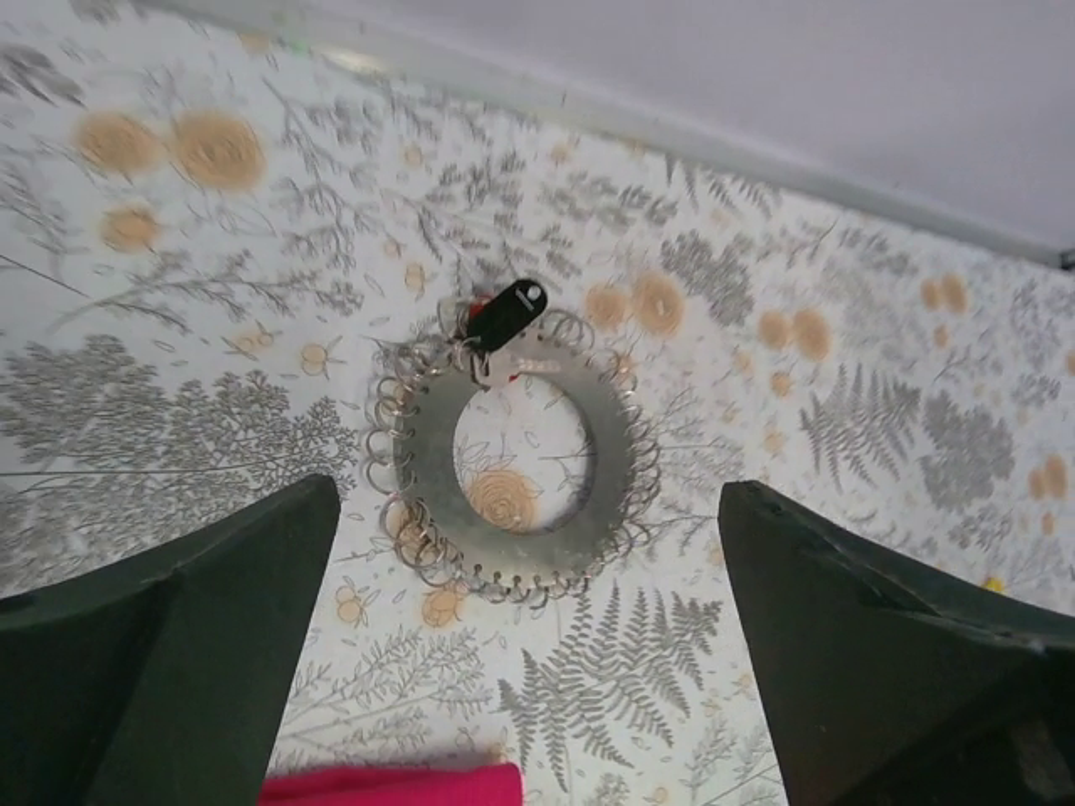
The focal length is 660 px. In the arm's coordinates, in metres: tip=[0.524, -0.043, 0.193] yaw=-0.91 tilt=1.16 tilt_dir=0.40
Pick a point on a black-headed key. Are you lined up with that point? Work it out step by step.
Black-headed key: pixel (508, 314)
Spot straight below the gripper: (331, 524)
Offset right in the picture ≈ 0.075 m
Offset up in the picture ≈ 0.108 m
Picture right, in the arm's axes = (cos(yaw), sin(yaw)) = (cos(-0.91), sin(-0.91)) = (0.614, -0.790)
Picture up, in the arm's axes = (-sin(yaw), cos(yaw)) = (0.790, 0.614)
Move = offset right * picture right + offset up * picture up = 0.075 * (0.614, -0.790) + 0.108 * (0.790, 0.614) = (0.131, 0.007) m
Target = tip + move = (0.524, -0.043) + (0.131, 0.007) = (0.655, -0.036) m
Distance to move = sqrt(0.131^2 + 0.007^2) = 0.131 m
Lined up (within 0.02 m)? 0.131 >= 0.02, so no
